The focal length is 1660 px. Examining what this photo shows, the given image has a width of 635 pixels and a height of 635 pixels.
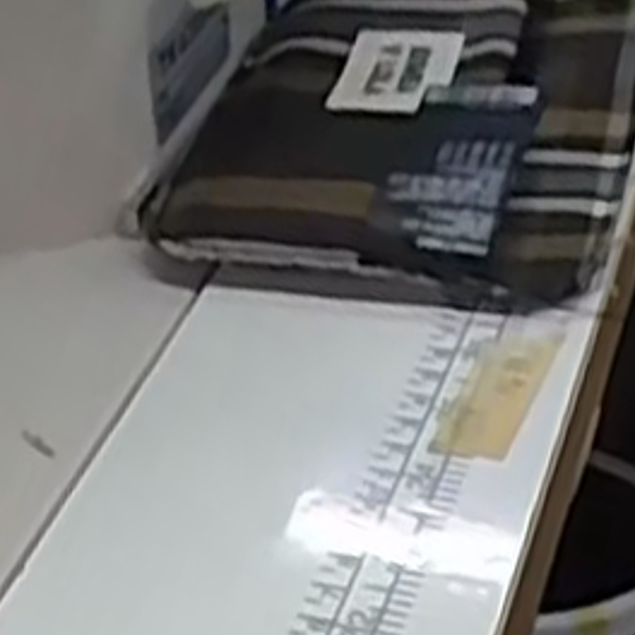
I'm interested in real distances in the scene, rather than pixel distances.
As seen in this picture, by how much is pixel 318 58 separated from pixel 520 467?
0.196 m

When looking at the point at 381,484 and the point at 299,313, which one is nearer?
the point at 381,484

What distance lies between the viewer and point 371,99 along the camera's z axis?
0.506 metres

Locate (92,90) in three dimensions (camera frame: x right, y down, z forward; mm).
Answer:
(-61, -62, 460)

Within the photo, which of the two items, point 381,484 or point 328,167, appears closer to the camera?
point 381,484

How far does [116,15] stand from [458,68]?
0.380ft

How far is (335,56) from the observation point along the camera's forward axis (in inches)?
21.11

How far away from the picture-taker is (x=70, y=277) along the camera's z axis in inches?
18.31

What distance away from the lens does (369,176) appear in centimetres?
46.4

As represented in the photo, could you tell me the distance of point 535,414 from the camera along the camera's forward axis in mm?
401

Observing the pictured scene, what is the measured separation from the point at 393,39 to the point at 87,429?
19.1cm

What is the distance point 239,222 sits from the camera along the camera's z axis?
454mm

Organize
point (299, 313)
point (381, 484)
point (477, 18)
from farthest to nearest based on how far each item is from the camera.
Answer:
point (477, 18) → point (299, 313) → point (381, 484)

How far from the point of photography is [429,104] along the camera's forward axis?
0.499 m

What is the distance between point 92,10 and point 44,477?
13.4cm

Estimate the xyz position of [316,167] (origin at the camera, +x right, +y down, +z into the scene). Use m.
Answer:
(0.000, -0.042, 0.472)

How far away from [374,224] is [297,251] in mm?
22

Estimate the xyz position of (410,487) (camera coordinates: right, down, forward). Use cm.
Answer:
(2.1, 3.9, 38.1)

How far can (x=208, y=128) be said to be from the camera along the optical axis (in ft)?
1.676

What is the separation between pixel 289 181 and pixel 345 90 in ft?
0.201

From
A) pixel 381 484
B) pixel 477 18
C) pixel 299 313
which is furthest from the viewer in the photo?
pixel 477 18

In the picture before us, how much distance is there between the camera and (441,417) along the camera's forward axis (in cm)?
39.9
